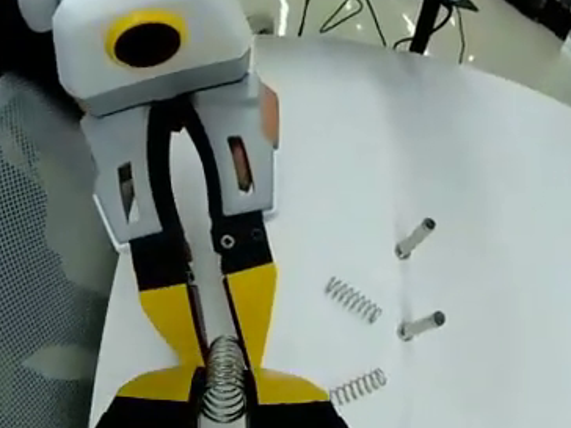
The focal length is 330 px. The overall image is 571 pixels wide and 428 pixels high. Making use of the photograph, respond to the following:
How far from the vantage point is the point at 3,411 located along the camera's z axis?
0.15 metres

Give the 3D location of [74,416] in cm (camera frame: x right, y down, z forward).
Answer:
(-18.8, 19.3, 22.2)

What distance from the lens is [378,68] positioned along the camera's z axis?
0.44m

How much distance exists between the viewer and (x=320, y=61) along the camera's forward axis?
1.436 ft

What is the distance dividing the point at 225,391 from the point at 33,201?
0.23 m

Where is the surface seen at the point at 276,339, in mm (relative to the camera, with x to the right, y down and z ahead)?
(-4, 100, 255)

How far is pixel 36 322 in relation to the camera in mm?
206

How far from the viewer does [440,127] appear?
396 millimetres

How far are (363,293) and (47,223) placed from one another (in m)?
0.28

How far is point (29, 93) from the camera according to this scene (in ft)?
0.63

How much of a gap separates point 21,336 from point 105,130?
196 millimetres

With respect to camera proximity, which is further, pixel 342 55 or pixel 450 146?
pixel 342 55

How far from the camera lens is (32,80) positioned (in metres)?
0.19

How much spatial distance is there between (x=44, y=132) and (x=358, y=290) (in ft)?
0.98

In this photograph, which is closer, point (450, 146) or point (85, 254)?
point (85, 254)

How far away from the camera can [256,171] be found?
5.41 inches

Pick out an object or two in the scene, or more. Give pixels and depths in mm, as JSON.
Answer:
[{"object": "pins", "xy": [416, 239], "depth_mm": 270}]

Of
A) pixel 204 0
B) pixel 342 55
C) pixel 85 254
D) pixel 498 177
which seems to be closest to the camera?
pixel 204 0
